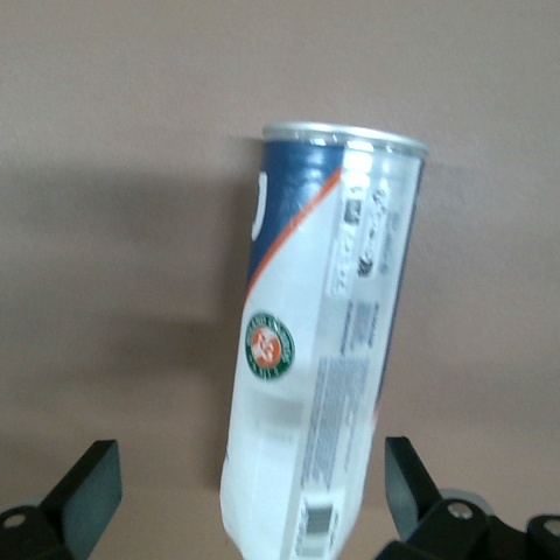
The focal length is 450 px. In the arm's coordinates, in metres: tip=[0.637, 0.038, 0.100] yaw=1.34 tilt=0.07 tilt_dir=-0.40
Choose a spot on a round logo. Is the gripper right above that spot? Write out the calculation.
Round logo: pixel (270, 347)
Spot straight below the gripper: (258, 401)
Gap right in the image ~ 0.005 m
Gap up in the image ~ 0.026 m
Image right, in the arm's axes = (cos(yaw), sin(yaw)) = (cos(1.34), sin(1.34)) = (0.229, 0.973)
Image up, in the arm's axes = (-sin(yaw), cos(yaw)) = (-0.973, 0.229)
Move = gap right * image right + gap up * image up = 0.005 * (0.229, 0.973) + 0.026 * (-0.973, 0.229) = (-0.024, 0.011) m
New position = tip + move = (0.637, 0.038) + (-0.024, 0.011) = (0.613, 0.049) m
Distance to move = sqrt((-0.024)**2 + 0.011**2) = 0.026 m
Lined up (within 0.02 m)? 0.026 >= 0.02, so no
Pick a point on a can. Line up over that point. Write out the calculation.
Can: pixel (314, 350)
Spot straight below the gripper: (258, 401)
Gap right in the image ~ 0.024 m
Gap up in the image ~ 0.025 m
Image right, in the arm's axes = (cos(yaw), sin(yaw)) = (cos(1.34), sin(1.34)) = (0.229, 0.973)
Image up, in the arm's axes = (-sin(yaw), cos(yaw)) = (-0.973, 0.229)
Move = gap right * image right + gap up * image up = 0.024 * (0.229, 0.973) + 0.025 * (-0.973, 0.229) = (-0.019, 0.029) m
New position = tip + move = (0.637, 0.038) + (-0.019, 0.029) = (0.618, 0.067) m
Distance to move = sqrt((-0.019)**2 + 0.029**2) = 0.035 m
Lined up before moving (within 0.02 m)? 0.035 >= 0.02, so no
